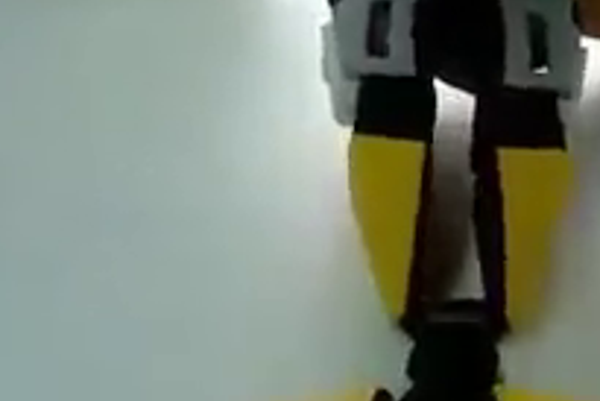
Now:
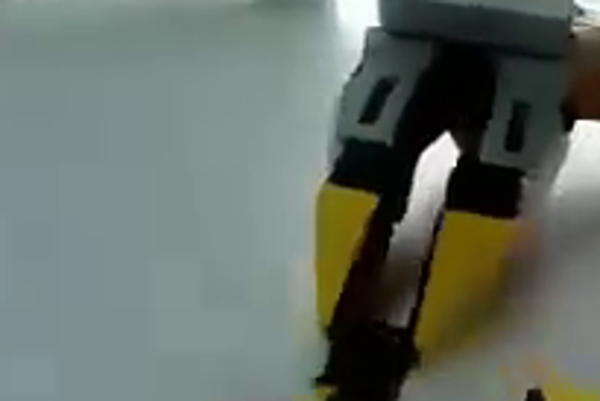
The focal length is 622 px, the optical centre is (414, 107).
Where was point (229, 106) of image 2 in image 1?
[135, 46]
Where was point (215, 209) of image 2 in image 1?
[108, 159]
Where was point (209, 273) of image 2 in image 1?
[96, 233]
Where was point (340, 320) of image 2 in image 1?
moved
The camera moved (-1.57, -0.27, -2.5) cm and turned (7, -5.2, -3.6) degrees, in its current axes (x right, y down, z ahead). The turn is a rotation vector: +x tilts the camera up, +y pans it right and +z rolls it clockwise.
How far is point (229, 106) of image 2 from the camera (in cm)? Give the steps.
In image 1: (135, 46)
Lens distortion: too large to triangulate
Estimated depth ≈ 39.4 cm
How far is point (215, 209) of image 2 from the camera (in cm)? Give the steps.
In image 1: (108, 159)
Lens distortion: too large to triangulate
Estimated depth ≈ 25.0 cm
